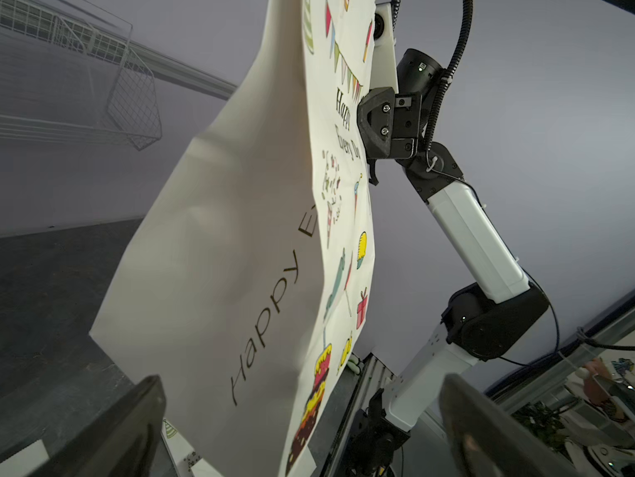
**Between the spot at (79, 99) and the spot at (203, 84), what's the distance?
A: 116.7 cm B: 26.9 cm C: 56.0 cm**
B

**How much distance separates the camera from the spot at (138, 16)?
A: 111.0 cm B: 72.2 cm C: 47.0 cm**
C

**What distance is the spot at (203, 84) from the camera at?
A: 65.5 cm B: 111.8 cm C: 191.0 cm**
A

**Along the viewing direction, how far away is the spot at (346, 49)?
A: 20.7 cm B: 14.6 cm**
B

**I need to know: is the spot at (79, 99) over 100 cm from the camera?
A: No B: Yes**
A

